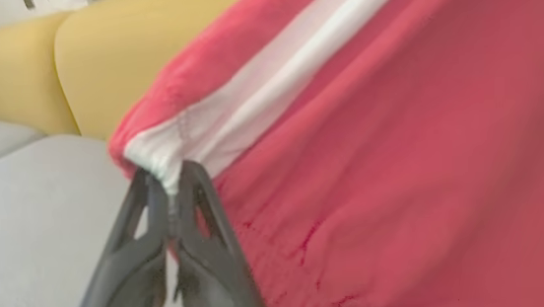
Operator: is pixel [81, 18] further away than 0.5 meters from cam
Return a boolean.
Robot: true
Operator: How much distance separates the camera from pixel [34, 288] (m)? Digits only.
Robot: 0.638
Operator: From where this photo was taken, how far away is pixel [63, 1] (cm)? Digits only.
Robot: 172.9
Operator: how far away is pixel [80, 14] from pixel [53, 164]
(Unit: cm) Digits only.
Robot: 45.5
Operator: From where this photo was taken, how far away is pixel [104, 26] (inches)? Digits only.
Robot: 44.4
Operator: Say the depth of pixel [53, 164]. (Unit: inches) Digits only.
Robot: 42.8
